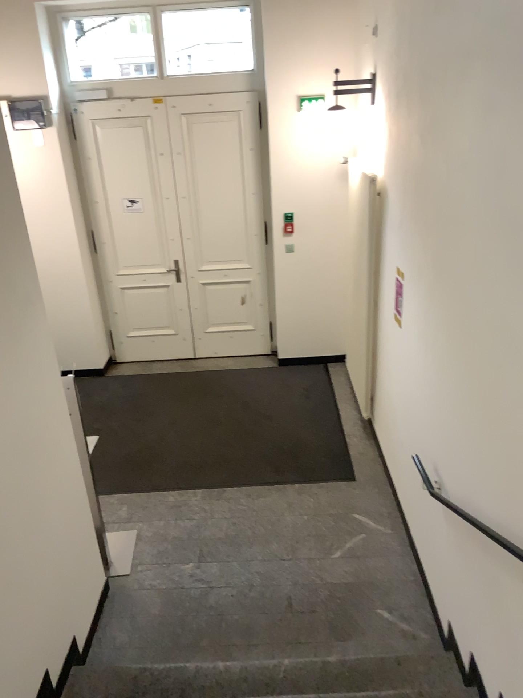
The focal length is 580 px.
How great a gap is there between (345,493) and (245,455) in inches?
35.0

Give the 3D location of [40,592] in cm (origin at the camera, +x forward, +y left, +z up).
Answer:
(263, 100, -114)

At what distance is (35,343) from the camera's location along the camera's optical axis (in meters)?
2.65

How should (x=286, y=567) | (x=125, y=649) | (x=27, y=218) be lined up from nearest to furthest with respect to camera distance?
1. (x=125, y=649)
2. (x=286, y=567)
3. (x=27, y=218)

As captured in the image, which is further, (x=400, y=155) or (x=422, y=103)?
(x=400, y=155)

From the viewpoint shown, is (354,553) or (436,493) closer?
(436,493)

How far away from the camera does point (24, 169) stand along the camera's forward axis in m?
2.86

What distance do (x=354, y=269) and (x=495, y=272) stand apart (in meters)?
2.45

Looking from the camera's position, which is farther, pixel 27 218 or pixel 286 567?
pixel 27 218

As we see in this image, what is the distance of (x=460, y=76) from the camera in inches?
90.5

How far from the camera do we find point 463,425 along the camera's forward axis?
2.49 meters

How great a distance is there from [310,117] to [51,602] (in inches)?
142

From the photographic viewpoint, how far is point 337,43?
13.8 feet

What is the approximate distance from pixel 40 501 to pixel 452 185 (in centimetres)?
231

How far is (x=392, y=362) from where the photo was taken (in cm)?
381

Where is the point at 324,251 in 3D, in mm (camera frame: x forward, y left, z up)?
(4680, -515, 730)

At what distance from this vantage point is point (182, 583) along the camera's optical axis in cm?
353

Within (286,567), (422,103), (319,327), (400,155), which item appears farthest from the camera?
(319,327)

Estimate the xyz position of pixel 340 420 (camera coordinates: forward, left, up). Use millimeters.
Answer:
(4965, -686, -672)

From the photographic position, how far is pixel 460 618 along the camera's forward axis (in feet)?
8.57

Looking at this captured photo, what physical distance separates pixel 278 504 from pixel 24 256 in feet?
8.10

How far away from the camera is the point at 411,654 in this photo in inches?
114

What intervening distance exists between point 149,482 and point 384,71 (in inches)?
130
